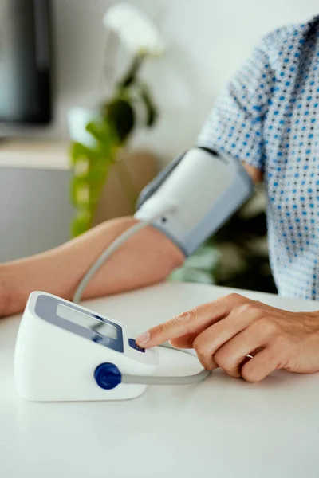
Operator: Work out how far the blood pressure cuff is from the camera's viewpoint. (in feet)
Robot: 4.1 feet
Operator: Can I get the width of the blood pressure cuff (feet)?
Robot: 0.5 feet
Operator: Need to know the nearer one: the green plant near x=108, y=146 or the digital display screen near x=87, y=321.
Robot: the digital display screen
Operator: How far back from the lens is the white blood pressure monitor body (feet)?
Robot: 2.8 feet
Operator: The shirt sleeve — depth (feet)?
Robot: 4.2 feet
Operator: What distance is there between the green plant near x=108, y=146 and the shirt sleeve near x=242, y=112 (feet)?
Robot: 3.5 feet
